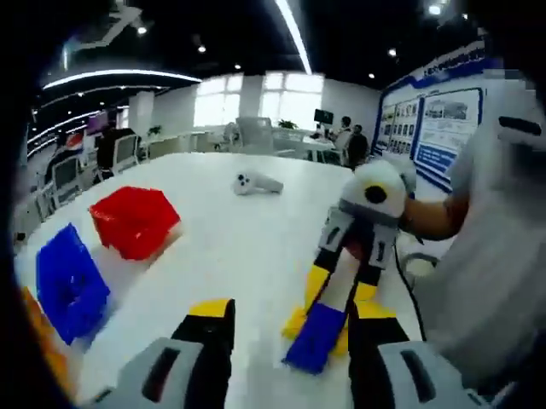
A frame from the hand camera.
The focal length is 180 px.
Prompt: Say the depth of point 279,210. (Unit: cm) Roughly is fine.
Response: 39 centimetres

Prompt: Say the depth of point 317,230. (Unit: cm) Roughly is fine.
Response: 34 centimetres

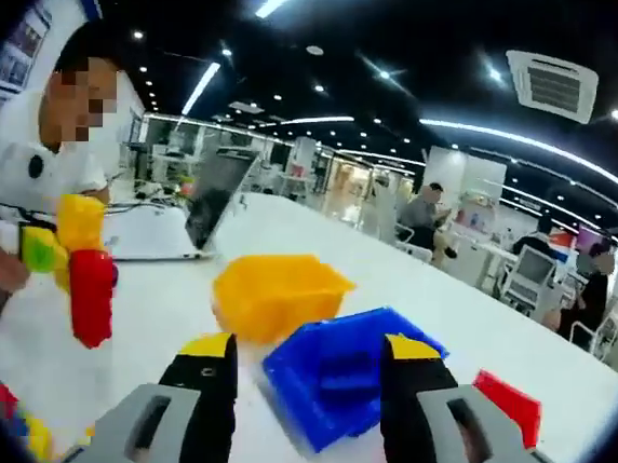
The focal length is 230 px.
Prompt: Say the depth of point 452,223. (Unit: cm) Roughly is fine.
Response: 297 centimetres

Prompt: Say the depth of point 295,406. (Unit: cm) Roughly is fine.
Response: 16 centimetres

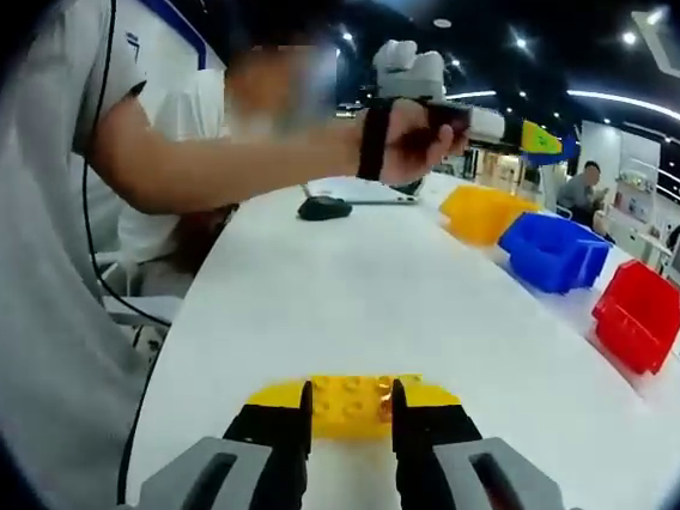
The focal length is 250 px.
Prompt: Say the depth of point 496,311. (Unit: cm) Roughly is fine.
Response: 21 centimetres

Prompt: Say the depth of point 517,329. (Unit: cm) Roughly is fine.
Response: 18 centimetres

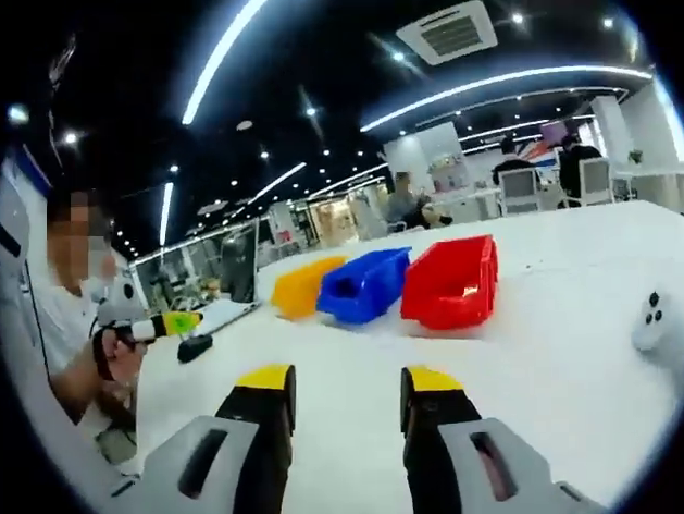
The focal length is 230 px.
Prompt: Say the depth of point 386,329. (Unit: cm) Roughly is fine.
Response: 32 centimetres

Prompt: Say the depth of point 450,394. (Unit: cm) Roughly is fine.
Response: 7 centimetres

